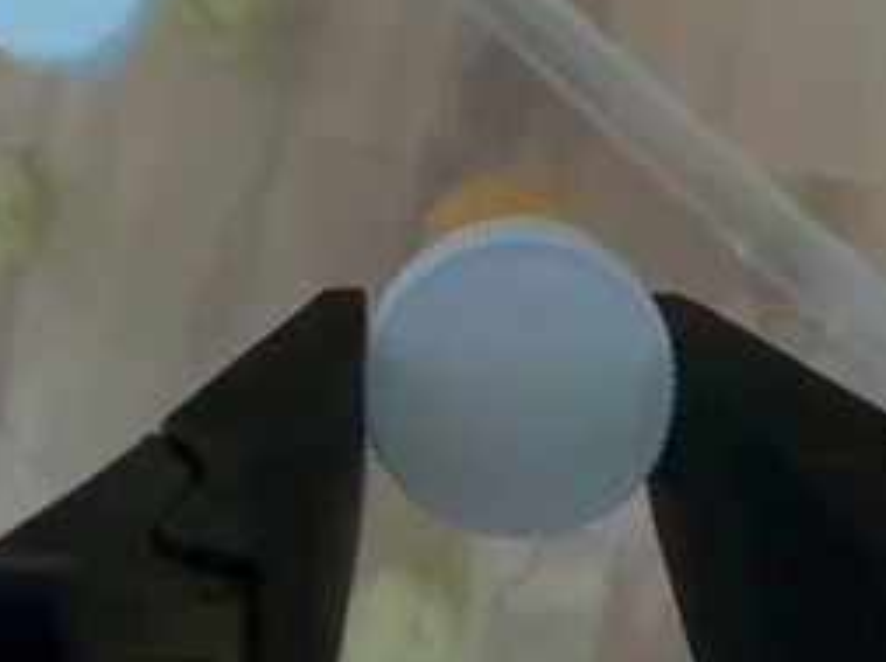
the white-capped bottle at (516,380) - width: 0.028 m
